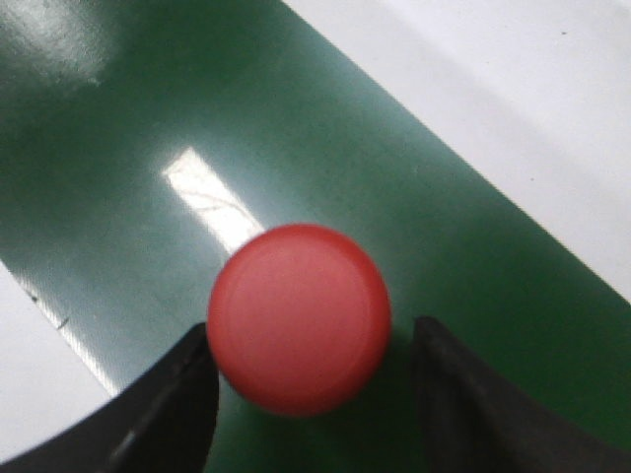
- Which object lies further away from the lens, the point at column 305, row 43 or the point at column 157, row 376?
- the point at column 305, row 43
- Compute the depth of the point at column 486, row 202 in camera coordinates.
- 17.9 cm
- Please tell me the depth of the point at column 301, row 155 as seen from the camera.
- 18.7 cm
- What distance is the point at column 210, row 170 from the camera at?
- 18.7 cm
- Distance of the point at column 224, row 44 from the lens?
- 20.0 cm
- Is the point at column 272, row 88 less than 8 cm out from the lens? Answer yes or no.
- no
- Estimate the distance that separates the point at column 486, row 202 and the point at column 157, row 376.
- 13.4 cm
